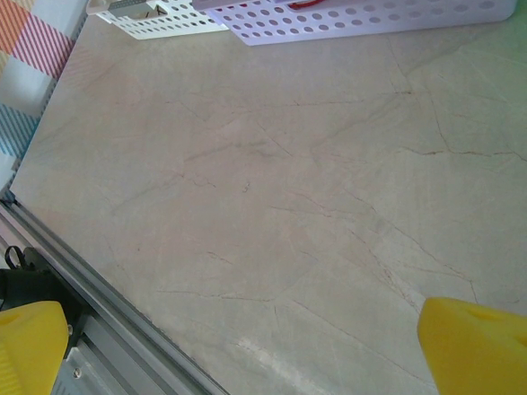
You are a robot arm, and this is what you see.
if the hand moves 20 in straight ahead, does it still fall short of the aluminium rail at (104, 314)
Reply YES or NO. NO.
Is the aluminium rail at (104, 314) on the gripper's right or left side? Left.
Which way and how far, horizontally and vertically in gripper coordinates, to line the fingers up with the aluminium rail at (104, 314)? Left by 6.0 in, then down by 9.4 in.
